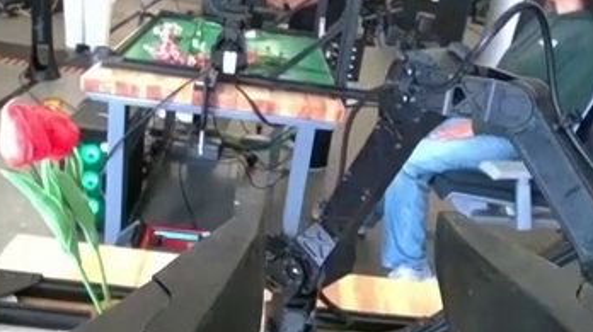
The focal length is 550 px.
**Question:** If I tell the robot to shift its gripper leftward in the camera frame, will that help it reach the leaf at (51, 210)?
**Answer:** yes

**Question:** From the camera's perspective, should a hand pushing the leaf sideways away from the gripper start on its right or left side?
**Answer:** right

